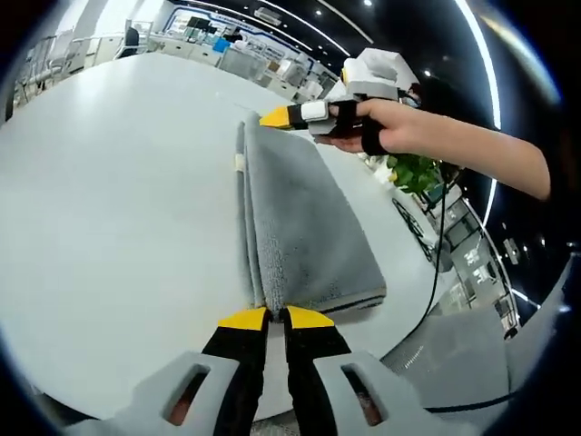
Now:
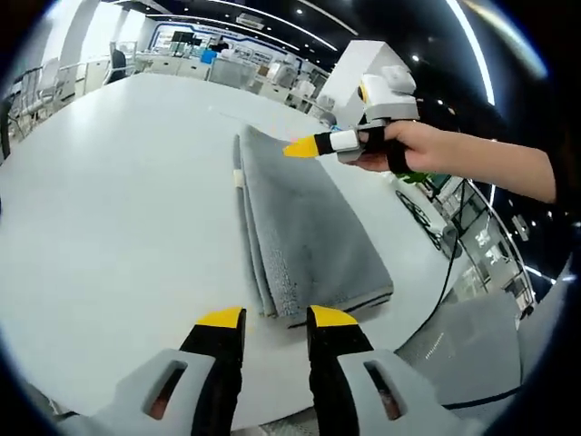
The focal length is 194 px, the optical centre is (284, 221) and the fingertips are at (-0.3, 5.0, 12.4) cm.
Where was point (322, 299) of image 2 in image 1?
[314, 295]
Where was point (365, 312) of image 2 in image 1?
[355, 313]
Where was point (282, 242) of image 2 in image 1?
[279, 232]
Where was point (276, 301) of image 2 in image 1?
[267, 293]
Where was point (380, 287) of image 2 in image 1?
[373, 288]
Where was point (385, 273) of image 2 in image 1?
[379, 275]
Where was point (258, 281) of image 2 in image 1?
[251, 270]
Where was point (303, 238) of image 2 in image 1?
[300, 231]
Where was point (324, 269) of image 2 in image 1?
[318, 264]
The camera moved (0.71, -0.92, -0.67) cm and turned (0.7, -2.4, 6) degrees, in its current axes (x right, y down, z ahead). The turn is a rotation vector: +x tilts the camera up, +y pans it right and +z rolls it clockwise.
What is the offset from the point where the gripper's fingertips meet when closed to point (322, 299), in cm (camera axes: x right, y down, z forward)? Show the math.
Match in image 1: (314, 295)
Lens distortion: small
Corrected for the turn = (314, 295) rotated by (-0.7, 2.4, -6) degrees = (330, 294)
Shift in x = 330 − 322 = 8 px, too small to triangulate
Depth ≈ 15.4 cm
Right of the camera ≈ 3.3 cm
Down from the camera ≈ 6.7 cm
Offset = (right, down, depth) − fingertips = (3.3, 6.7, 15.4) − (-0.3, 5.0, 12.4) = (3.6, 1.7, 3.0) cm
Between the fingers? no
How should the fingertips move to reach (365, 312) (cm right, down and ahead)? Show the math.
Match in image 1: (355, 313)
Lens distortion: too large to triangulate
Depth ≈ 19.7 cm
Right of the camera ≈ 9.7 cm
Down from the camera ≈ 10.8 cm
Offset = (right, down, depth) − fingertips = (9.7, 10.8, 19.7) − (-0.3, 5.0, 12.4) = (10.0, 5.8, 7.3) cm
Between the fingers? no
